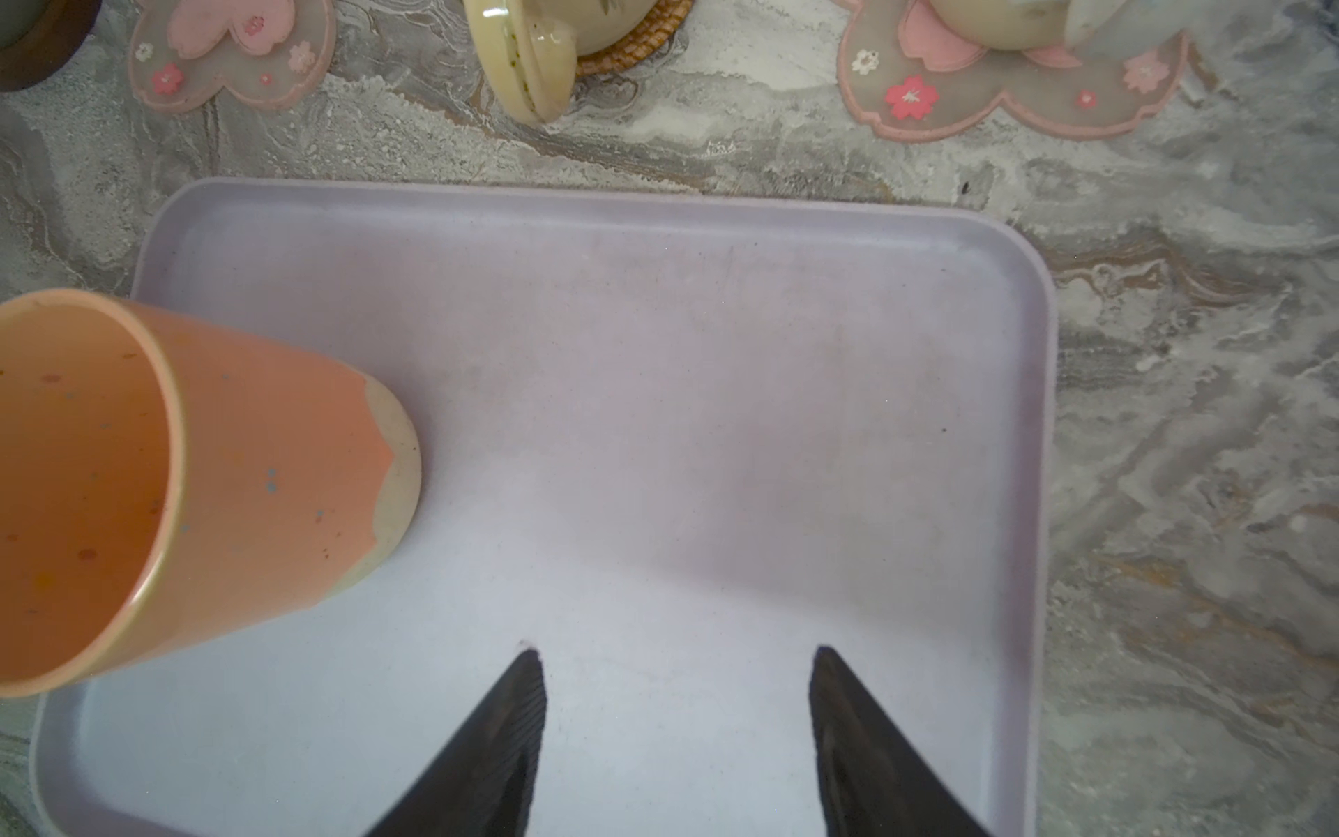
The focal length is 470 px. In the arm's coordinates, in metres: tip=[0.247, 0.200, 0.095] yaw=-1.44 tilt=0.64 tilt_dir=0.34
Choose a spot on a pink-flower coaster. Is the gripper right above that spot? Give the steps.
Pink-flower coaster: pixel (923, 82)
Spot straight below the gripper: (706, 594)
Offset right in the picture ≈ 0.086 m
Offset up in the picture ≈ 0.183 m
Picture right, in the arm's axes = (cos(yaw), sin(yaw)) = (cos(-1.44), sin(-1.44)) = (0.130, -0.991)
Picture up, in the arm's axes = (-sin(yaw), cos(yaw)) = (0.991, 0.130)
Move = offset right * picture right + offset up * picture up = 0.086 * (0.130, -0.991) + 0.183 * (0.991, 0.130) = (0.193, -0.061) m
Goal = tip + move = (0.247, 0.200) + (0.193, -0.061) = (0.440, 0.139) m
Length of the move = sqrt(0.193^2 + (-0.061)^2) = 0.202 m
Lined up (within 0.02 m)? 0.202 >= 0.02, so no
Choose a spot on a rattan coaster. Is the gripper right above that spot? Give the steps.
Rattan coaster: pixel (653, 39)
Spot straight below the gripper: (706, 594)
Offset right in the picture ≈ -0.022 m
Offset up in the picture ≈ 0.211 m
Picture right, in the arm's axes = (cos(yaw), sin(yaw)) = (cos(-1.44), sin(-1.44)) = (0.130, -0.991)
Picture up, in the arm's axes = (-sin(yaw), cos(yaw)) = (0.991, 0.130)
Move = offset right * picture right + offset up * picture up = -0.022 * (0.130, -0.991) + 0.211 * (0.991, 0.130) = (0.206, 0.049) m
Goal = tip + move = (0.247, 0.200) + (0.206, 0.049) = (0.453, 0.249) m
Length of the move = sqrt(0.206^2 + 0.049^2) = 0.212 m
Lined up (within 0.02 m)? 0.212 >= 0.02, so no
